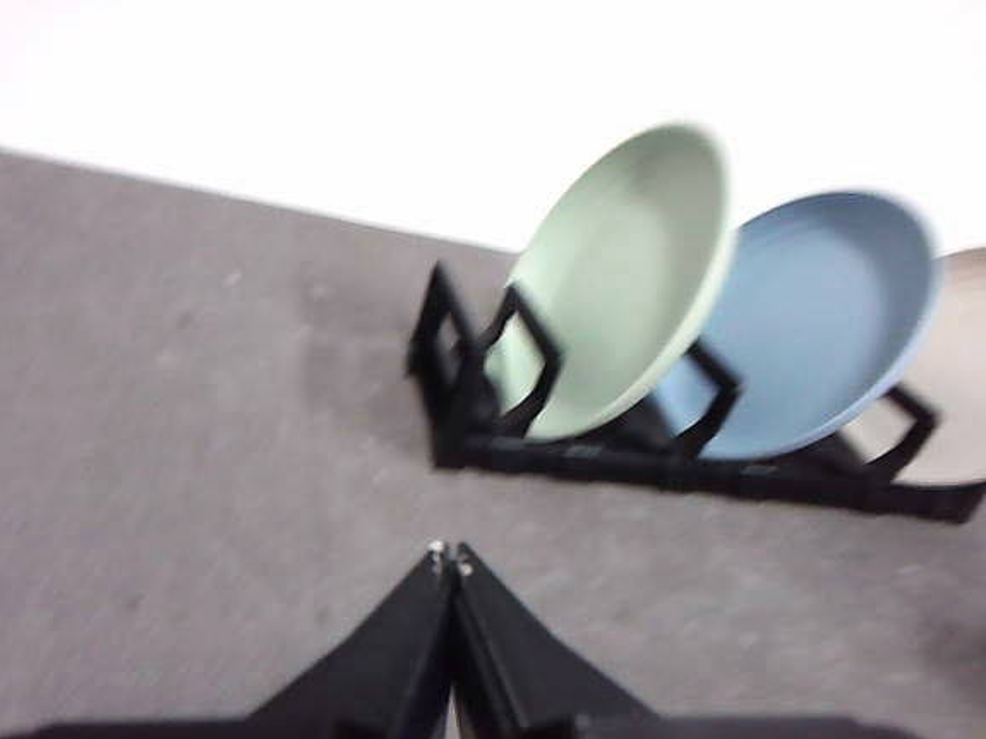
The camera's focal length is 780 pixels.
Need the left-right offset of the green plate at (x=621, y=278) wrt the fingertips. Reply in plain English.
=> The left-right offset of the green plate at (x=621, y=278) with respect to the end effector is 107 mm to the right.
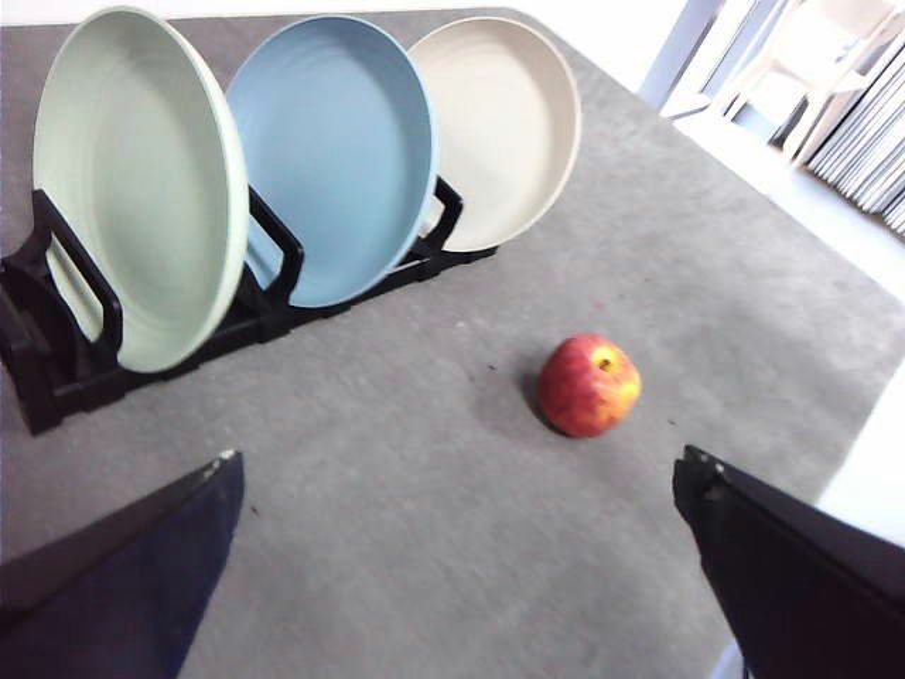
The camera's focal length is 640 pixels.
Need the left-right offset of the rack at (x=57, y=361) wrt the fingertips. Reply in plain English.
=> The left-right offset of the rack at (x=57, y=361) with respect to the end effector is 240 mm to the left.
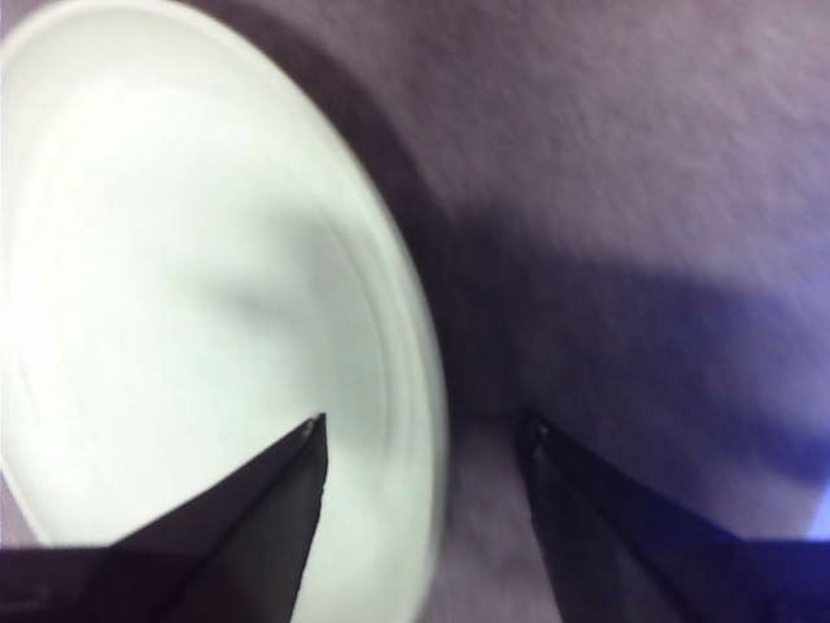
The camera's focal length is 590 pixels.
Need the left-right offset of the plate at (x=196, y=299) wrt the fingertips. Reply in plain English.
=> The left-right offset of the plate at (x=196, y=299) with respect to the end effector is 67 mm to the left.
